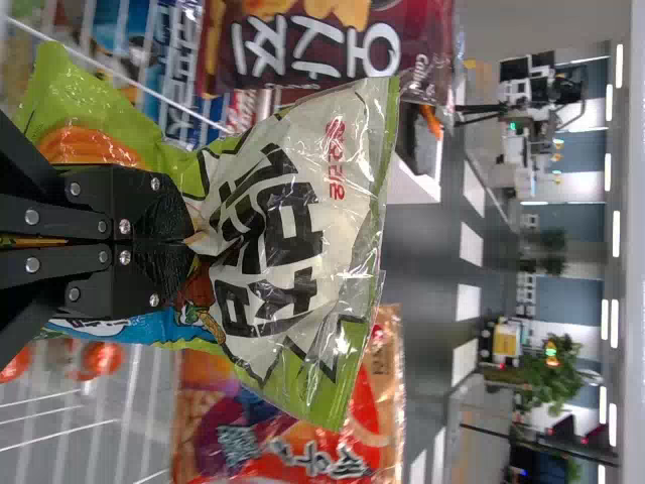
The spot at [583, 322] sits 248 inches from the camera.
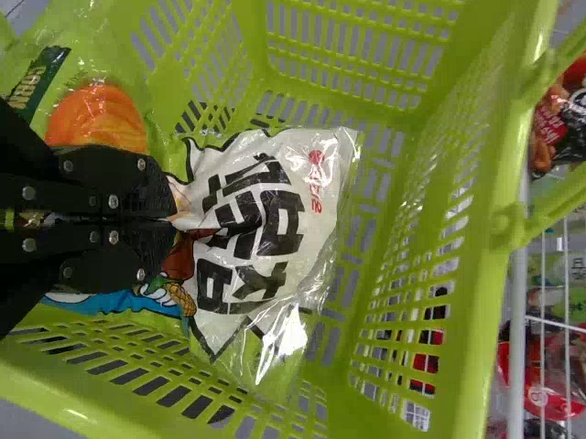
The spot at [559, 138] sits 15 inches from the camera.
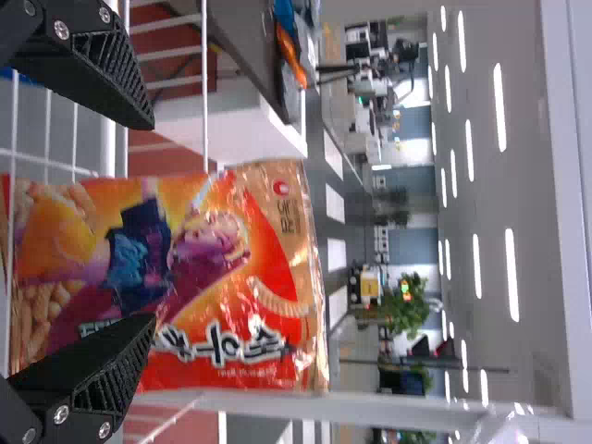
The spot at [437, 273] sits 279 inches from the camera.
